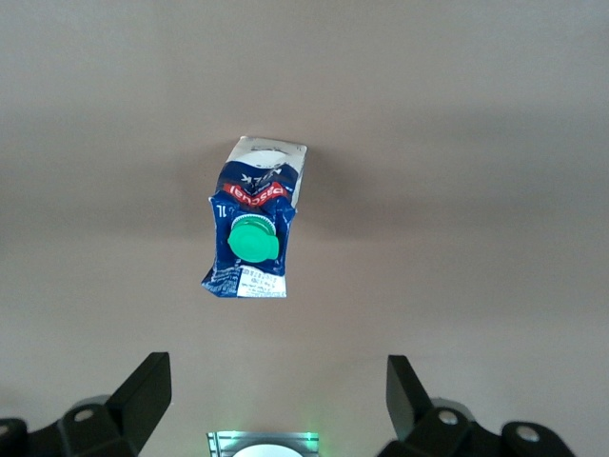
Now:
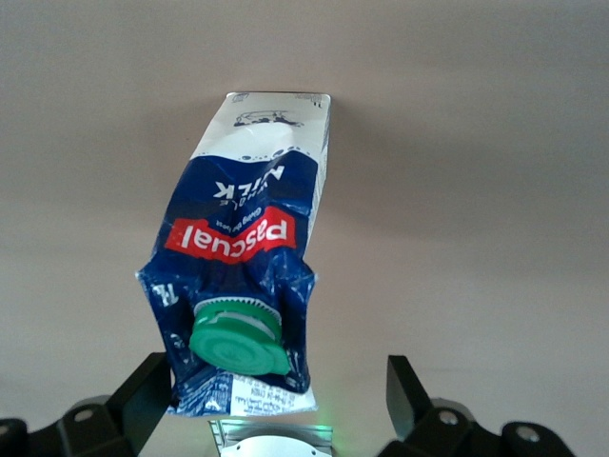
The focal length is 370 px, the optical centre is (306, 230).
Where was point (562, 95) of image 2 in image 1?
[441, 138]
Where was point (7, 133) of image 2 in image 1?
[84, 173]
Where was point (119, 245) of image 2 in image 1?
[150, 255]
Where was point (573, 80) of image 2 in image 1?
[445, 129]
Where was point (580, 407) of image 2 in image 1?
[522, 391]
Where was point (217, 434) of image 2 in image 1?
[214, 451]
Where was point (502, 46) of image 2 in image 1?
[399, 110]
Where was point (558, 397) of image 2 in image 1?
[501, 381]
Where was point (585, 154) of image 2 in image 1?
[465, 175]
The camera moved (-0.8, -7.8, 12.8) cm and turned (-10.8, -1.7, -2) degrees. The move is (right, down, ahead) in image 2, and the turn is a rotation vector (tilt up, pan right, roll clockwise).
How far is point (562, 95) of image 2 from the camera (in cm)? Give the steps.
In image 1: (441, 138)
Lens distortion: small
Corrected for the turn = (441, 138) rotated by (10.8, 1.7, 2) degrees = (468, 63)
Shift in x = 468 - 562 = -94 px
Pixels from centre = 468 - 306 = 162 px
Depth = (focal length * move right - pixels from centre * move ahead) / shift = (370 * (-0.8) - 162 * 12.8) / (-94) = (-296 - 2073.6) / (-94) = -2369.6 / (-94) = 25.2 cm
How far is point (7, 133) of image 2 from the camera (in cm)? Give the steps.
In image 1: (84, 173)
Lens distortion: small
Corrected for the turn = (84, 173) rotated by (10.8, 1.7, 2) degrees = (91, 92)
Shift in x = 91 - 7 = 84 px
Pixels from centre = 91 - 306 = -215 px
Depth = (focal length * move right - pixels from centre * move ahead) / shift = (370 * (-0.8) - (-215) * 12.8) / 84 = (-296 - (-2752)) / 84 = 2456 / 84 = 29.2 cm
